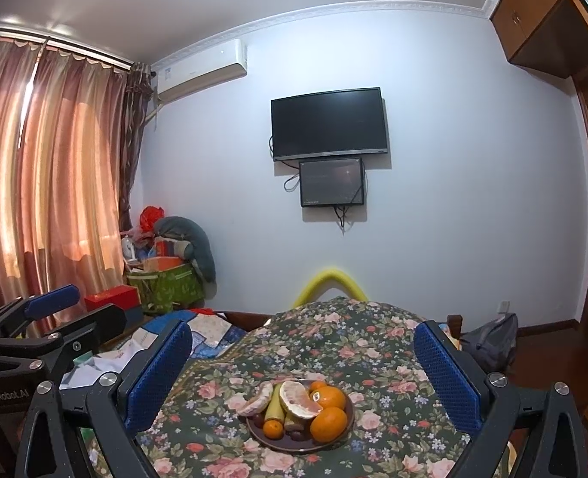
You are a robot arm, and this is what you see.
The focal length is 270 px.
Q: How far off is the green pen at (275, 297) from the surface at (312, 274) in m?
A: Can't see any green pen
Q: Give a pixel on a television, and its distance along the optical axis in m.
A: (328, 124), 1.54 m
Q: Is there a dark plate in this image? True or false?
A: True
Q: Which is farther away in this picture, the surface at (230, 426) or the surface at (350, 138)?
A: The surface at (350, 138)
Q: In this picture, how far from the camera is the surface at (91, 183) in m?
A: Roughly 1.51 m
